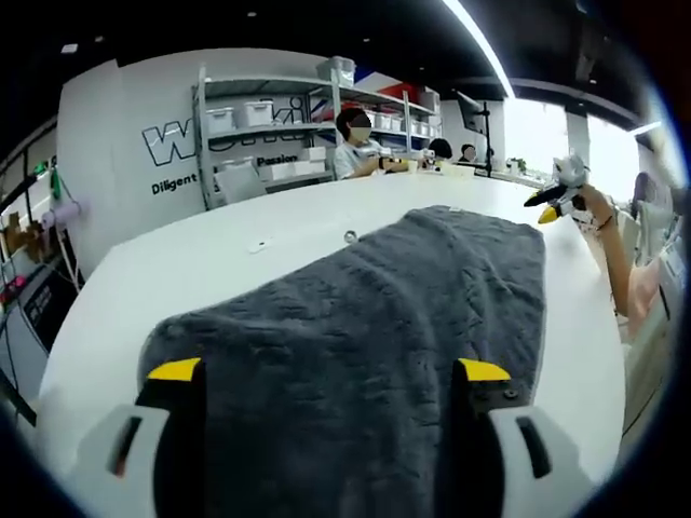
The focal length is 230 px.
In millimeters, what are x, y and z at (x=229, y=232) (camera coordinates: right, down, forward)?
(-274, -67, 509)

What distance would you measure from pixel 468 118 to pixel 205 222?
6.880 ft

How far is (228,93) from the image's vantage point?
6.121 feet

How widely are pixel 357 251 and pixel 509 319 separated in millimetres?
222

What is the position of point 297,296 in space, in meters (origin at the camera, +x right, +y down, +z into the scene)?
(-0.046, 0.039, 0.238)

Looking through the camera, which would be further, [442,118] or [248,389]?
[442,118]

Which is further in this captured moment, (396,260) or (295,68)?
(295,68)

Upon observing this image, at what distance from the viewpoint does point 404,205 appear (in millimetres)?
607

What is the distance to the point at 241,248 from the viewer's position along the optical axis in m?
0.406

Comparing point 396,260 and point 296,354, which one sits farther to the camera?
point 396,260

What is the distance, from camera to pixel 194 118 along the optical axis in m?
1.844

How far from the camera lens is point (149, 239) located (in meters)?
0.588

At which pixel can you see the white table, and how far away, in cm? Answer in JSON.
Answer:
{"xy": [216, 270], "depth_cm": 32.9}

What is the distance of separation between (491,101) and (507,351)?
21.240ft

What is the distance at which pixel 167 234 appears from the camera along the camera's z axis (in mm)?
595

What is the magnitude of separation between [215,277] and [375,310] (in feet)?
0.803

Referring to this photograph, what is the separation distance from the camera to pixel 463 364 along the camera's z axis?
0.095 metres

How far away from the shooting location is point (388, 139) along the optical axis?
371.9 cm

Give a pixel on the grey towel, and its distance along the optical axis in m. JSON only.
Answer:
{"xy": [367, 335], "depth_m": 0.183}
